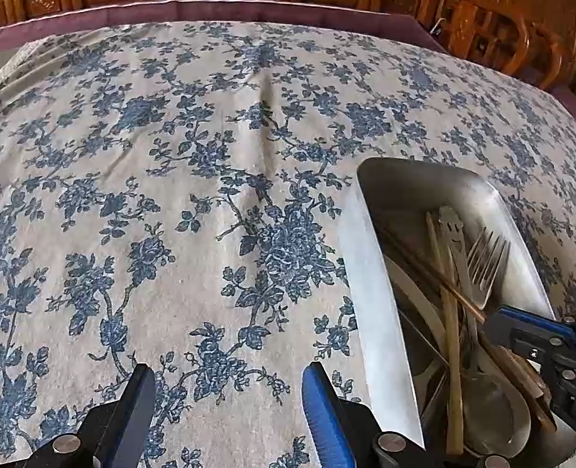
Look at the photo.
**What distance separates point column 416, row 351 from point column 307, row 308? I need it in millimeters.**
74

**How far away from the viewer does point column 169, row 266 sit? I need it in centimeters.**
22.8

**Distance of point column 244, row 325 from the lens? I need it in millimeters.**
211

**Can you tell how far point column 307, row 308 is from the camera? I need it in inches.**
8.9

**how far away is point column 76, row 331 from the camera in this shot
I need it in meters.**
0.188

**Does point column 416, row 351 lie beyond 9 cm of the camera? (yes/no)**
Yes

